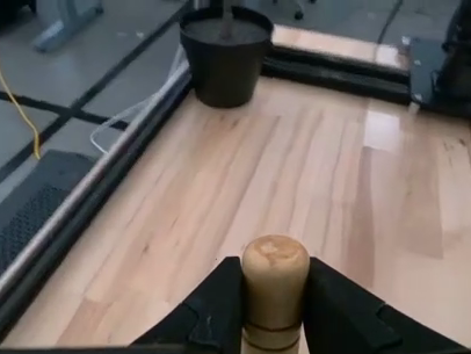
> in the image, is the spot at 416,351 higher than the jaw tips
Nope.
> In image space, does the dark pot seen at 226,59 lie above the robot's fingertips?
Yep.
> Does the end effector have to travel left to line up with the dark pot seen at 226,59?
Yep.
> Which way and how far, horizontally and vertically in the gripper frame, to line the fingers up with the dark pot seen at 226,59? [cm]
Shift 2.6 cm to the left and 7.4 cm up.
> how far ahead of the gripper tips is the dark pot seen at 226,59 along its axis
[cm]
Roughly 38.6 cm.
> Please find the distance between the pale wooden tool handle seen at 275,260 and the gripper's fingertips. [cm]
My estimate: 2.0 cm.
